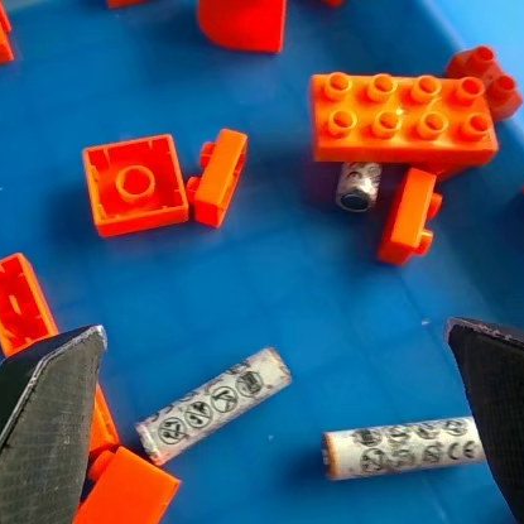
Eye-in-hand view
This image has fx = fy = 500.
<question>What's the grasp width for the long brick seen at (404,120)? Reply in plain English.</question>
<answer>The width across the long brick seen at (404,120) works out to 3.0cm.</answer>
<question>Looking at this picture, how long is the long brick seen at (404,120)? Reply in plain English.</question>
<answer>Judging from the image, the long brick seen at (404,120) is about 5.9cm long.</answer>
<question>how far away is the long brick seen at (404,120) from the camera in this shot
Reply in plain English.</question>
<answer>Looking through the camera, the long brick seen at (404,120) is about 16.7cm away.</answer>
